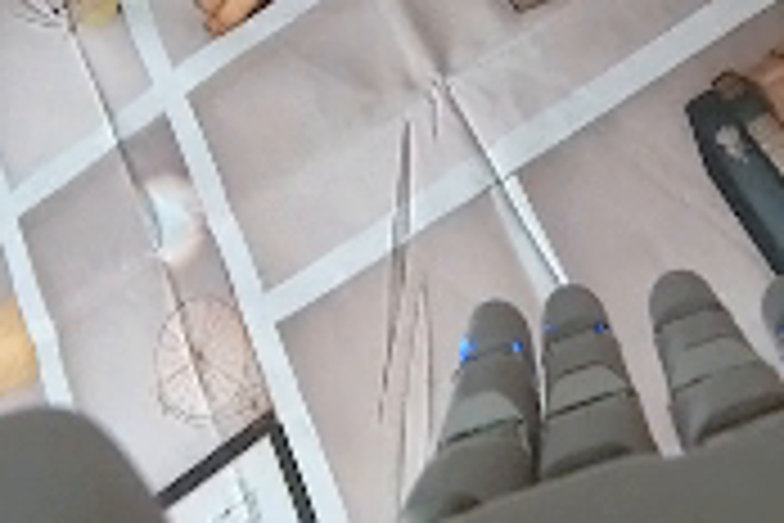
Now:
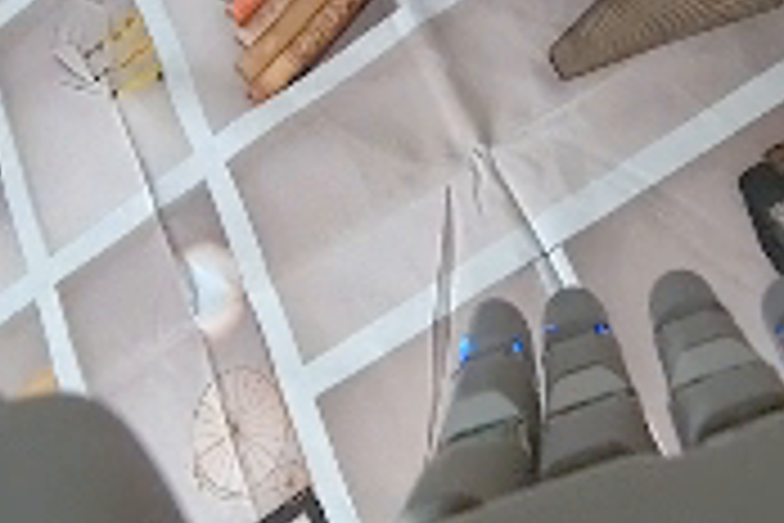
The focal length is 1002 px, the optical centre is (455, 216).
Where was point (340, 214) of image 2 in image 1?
[300, 143]
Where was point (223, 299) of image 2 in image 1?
[184, 230]
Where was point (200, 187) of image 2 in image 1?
[161, 119]
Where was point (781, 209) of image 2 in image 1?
[726, 134]
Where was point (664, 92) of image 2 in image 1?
[617, 21]
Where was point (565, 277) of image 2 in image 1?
[529, 221]
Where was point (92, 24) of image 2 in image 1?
out of view
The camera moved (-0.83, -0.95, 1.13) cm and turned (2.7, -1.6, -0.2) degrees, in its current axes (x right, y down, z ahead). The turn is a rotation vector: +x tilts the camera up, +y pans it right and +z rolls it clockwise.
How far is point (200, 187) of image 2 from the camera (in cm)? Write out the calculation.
Same point in image 1: (161, 119)
Lens distortion: small, but non-square pixels can throw off triangulation
Estimated depth ≈ 60.7 cm
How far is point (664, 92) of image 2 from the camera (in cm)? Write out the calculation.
Same point in image 1: (617, 21)
Lens distortion: small, but non-square pixels can throw off triangulation
Estimated depth ≈ 50.4 cm
